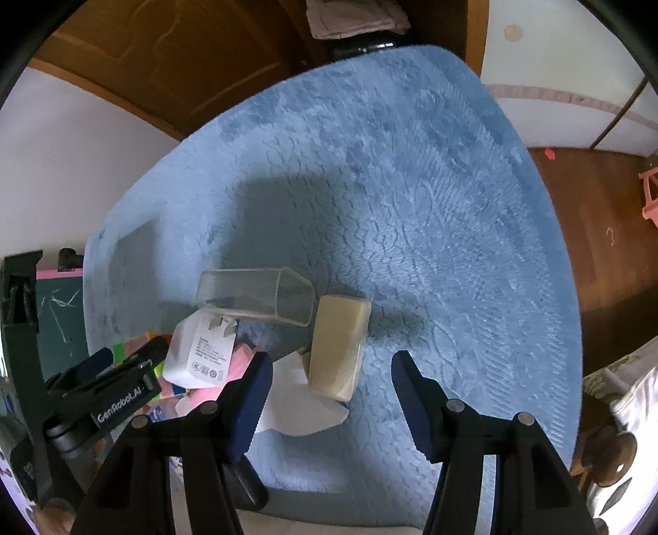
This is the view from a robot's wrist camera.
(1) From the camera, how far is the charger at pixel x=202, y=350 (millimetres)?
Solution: 139 mm
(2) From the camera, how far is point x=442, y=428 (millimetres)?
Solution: 66 mm
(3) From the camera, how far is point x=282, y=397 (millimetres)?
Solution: 146 mm
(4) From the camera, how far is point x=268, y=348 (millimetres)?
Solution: 169 mm
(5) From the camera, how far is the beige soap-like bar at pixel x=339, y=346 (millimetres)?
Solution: 124 mm
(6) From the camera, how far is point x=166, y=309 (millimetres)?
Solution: 205 mm
